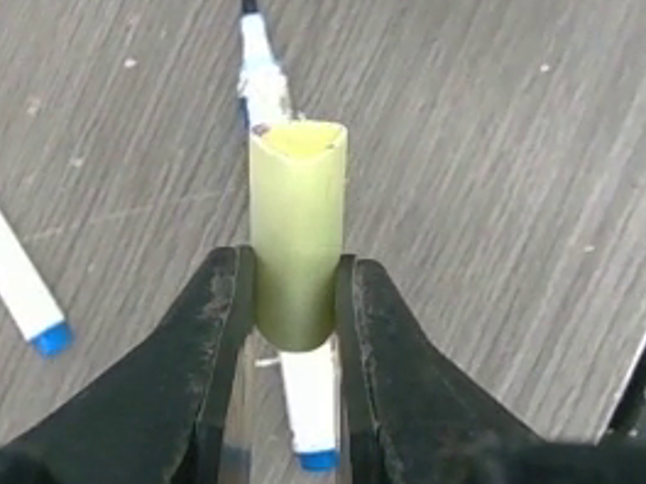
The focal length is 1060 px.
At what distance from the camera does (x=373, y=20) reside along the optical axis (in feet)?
1.017

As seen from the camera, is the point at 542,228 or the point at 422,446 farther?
the point at 542,228

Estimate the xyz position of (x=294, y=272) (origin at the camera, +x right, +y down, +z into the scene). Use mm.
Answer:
(-4, 4, 142)

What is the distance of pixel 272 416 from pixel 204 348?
213mm

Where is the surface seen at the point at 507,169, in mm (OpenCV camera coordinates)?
(53, -21, 304)

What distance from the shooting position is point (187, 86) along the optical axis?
31.9 centimetres

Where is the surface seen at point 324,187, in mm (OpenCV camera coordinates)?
(0, -7, 136)

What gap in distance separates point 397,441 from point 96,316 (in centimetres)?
25.2

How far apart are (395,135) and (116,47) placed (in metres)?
0.091

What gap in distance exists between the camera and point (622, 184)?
299 mm

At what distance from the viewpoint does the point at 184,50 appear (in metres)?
0.319

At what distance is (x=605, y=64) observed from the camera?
0.300 m

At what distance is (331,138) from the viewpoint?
13.5 centimetres

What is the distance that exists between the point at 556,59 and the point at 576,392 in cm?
9.4

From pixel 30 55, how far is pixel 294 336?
0.691ft

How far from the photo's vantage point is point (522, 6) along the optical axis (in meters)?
0.303

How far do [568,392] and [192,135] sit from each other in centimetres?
13.2

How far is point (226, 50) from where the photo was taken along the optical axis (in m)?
0.317

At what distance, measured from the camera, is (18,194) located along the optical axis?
32.7 cm
